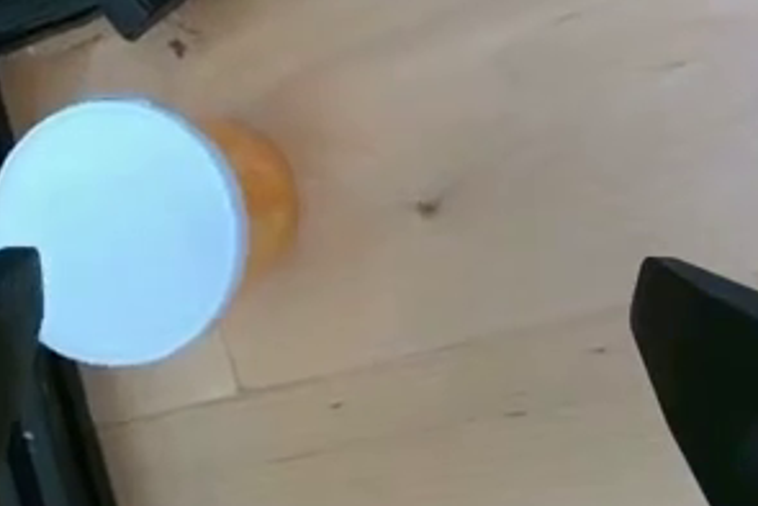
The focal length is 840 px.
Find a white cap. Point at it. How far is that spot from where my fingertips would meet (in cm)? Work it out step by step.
Where the fingertips would meet: pixel (341, 297), depth: about 11.0 cm
White cap: pixel (116, 186), depth: about 14.0 cm
Forward = object depth - fingertip depth = 14.0 - 11.0 = 3.0 cm
Right of the fingertips: about -3.5 cm
Down from the fingertips: about -1.3 cm
Distance = sqrt(forward^2 + right^2 + down^2) = sqrt(3.0^2 + (-3.5)^2 + (-1.3)^2) = 4.8 cm
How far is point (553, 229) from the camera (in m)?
0.187
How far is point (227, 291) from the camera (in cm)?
13.7
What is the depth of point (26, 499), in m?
0.201
